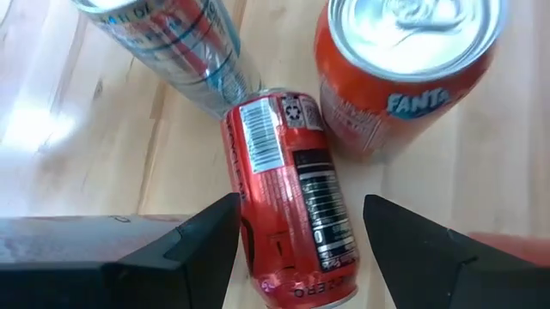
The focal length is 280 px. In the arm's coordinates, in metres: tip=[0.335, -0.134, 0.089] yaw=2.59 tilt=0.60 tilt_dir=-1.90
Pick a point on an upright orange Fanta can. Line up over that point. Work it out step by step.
Upright orange Fanta can: at (404, 69)
Where the gripper would land: (307, 209)
Offset right in the image ~ 0.034 m
Offset up in the image ~ 0.040 m
Image right, in the arm's axes = (cos(yaw), sin(yaw)) = (cos(2.59), sin(2.59)) = (-0.852, 0.524)
Image up, in the arm's axes = (-sin(yaw), cos(yaw)) = (-0.524, -0.852)
Move = offset right * image right + offset up * image up = 0.034 * (-0.852, 0.524) + 0.040 * (-0.524, -0.852) = (-0.050, -0.016) m
Goal = tip + move = (0.335, -0.134) + (-0.050, -0.016) = (0.285, -0.150) m
Length of the move = sqrt((-0.050)**2 + (-0.016)**2) = 0.052 m
Lined up before the move (within 0.02 m)? 0.052 >= 0.02, so no
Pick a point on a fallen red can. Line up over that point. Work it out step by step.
Fallen red can: at (292, 193)
Where the gripper would land: (307, 209)
Offset right in the image ~ -0.007 m
Offset up in the image ~ 0.008 m
Image right, in the arm's axes = (cos(yaw), sin(yaw)) = (cos(2.59), sin(2.59)) = (-0.852, 0.524)
Image up, in the arm's axes = (-sin(yaw), cos(yaw)) = (-0.524, -0.852)
Move = offset right * image right + offset up * image up = -0.007 * (-0.852, 0.524) + 0.008 * (-0.524, -0.852) = (0.002, -0.010) m
Goal = tip + move = (0.335, -0.134) + (0.002, -0.010) = (0.337, -0.144) m
Length of the move = sqrt(0.002**2 + (-0.010)**2) = 0.010 m
Lined up before the move (within 0.02 m)? 0.010 < 0.02, so yes
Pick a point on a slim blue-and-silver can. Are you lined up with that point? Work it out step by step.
Slim blue-and-silver can: at (168, 43)
Where the gripper would land: (307, 209)
Offset right in the image ~ -0.055 m
Offset up in the image ~ 0.069 m
Image right, in the arm's axes = (cos(yaw), sin(yaw)) = (cos(2.59), sin(2.59)) = (-0.852, 0.524)
Image up, in the arm's axes = (-sin(yaw), cos(yaw)) = (-0.524, -0.852)
Move = offset right * image right + offset up * image up = -0.055 * (-0.852, 0.524) + 0.069 * (-0.524, -0.852) = (0.011, -0.088) m
Goal = tip + move = (0.335, -0.134) + (0.011, -0.088) = (0.346, -0.222) m
Length of the move = sqrt(0.011**2 + (-0.088)**2) = 0.089 m
Lined up (within 0.02 m)? 0.089 >= 0.02, so no
